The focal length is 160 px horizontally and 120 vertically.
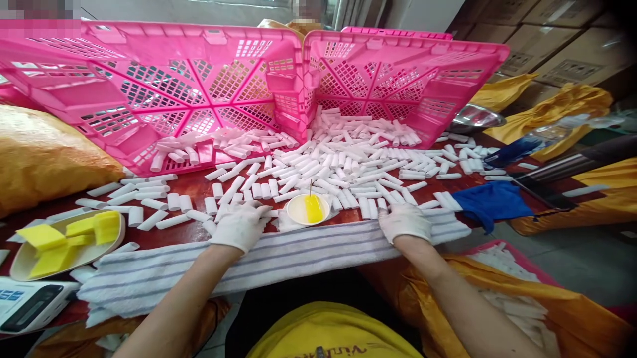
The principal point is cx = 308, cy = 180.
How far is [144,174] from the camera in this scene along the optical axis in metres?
0.419

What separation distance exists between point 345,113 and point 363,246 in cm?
62.6

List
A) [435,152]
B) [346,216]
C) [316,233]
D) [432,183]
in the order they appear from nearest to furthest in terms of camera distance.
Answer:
[316,233]
[346,216]
[432,183]
[435,152]

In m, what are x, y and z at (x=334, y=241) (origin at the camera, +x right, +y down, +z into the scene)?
(0.054, 0.169, 0.325)

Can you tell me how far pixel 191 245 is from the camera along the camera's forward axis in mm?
316

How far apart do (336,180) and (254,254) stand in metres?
0.292

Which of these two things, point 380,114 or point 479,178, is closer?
point 479,178

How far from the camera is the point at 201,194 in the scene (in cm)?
41.1

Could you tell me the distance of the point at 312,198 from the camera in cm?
37.7

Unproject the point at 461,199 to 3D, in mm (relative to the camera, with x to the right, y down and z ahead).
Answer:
(417, 72, 425)

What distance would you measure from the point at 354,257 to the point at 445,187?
41.3 cm

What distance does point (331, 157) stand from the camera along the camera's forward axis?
490 mm

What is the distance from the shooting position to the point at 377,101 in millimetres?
600

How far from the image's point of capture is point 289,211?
0.365 meters

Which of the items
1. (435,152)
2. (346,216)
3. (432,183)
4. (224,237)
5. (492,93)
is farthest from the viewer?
(492,93)

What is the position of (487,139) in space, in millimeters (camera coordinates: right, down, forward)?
(811, -243, 705)

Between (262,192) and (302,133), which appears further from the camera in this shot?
(302,133)

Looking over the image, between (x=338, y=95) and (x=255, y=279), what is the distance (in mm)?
753

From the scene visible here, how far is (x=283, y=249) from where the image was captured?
1.027ft

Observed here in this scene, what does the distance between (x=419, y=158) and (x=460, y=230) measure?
12.72 inches

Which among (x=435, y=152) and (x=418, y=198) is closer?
(x=418, y=198)

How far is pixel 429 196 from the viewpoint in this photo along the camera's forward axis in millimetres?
450

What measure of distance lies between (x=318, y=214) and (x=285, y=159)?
240 millimetres
